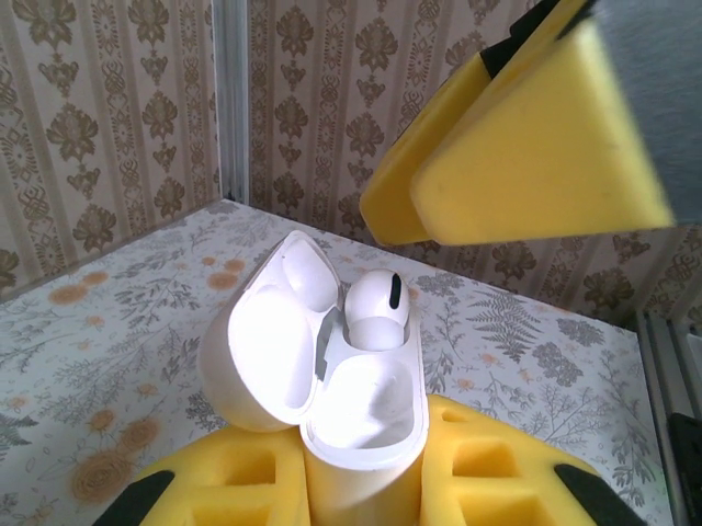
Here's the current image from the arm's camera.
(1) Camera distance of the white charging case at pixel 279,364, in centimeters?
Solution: about 7.0 cm
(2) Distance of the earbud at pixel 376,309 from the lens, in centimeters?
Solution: about 9.3 cm
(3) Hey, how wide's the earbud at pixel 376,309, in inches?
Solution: about 0.6 in
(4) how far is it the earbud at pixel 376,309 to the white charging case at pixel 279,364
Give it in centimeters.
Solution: about 2.9 cm
